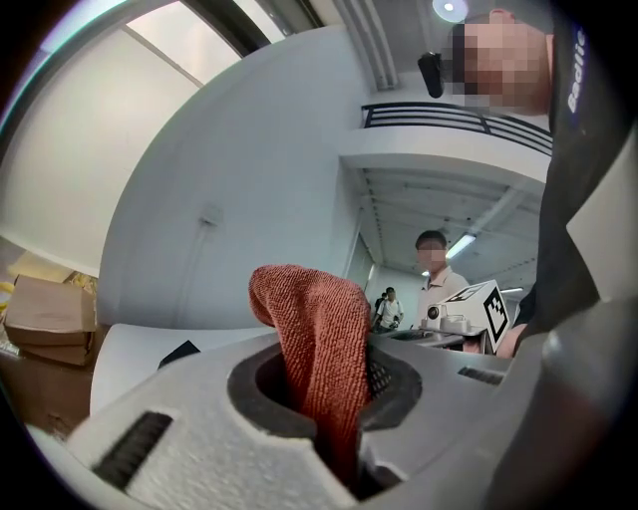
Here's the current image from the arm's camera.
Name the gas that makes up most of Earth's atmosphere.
Nitrogen makes up most of Earth's atmosphere.

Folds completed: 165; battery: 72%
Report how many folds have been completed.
165 folds have been completed.

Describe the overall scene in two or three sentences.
A gripper holds a reddish cloth in the foreground of a bright room with white walls. Several people are visible, including one close by at the upper right and others further back. A cardboard box sits at the left, and a balcony with a dark railing runs above.

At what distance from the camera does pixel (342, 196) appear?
5.3 feet

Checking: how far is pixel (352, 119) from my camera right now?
4.8 feet

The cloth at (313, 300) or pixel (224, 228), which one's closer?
the cloth at (313, 300)

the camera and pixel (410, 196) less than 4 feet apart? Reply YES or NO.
NO

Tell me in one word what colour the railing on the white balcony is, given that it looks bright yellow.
Black

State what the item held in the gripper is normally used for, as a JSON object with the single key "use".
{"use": "wiping and drying surfaces"}

